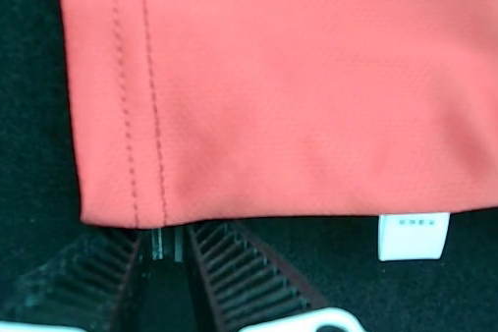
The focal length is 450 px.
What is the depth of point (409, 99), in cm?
10.9
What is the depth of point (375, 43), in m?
0.107
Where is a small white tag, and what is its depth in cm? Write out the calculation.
Position in the image: (414, 235)
Endpoints: (378, 238), (446, 235)
Span in pixels = √((446 - 378)² + (238 - 235)²) = 68 px
Actual span ≈ 1.7 cm
Distance from the camera = focal length × actual span / span in pixels = 450 × 1.7 / 68 = 11.2 cm
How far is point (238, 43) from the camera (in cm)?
10.4
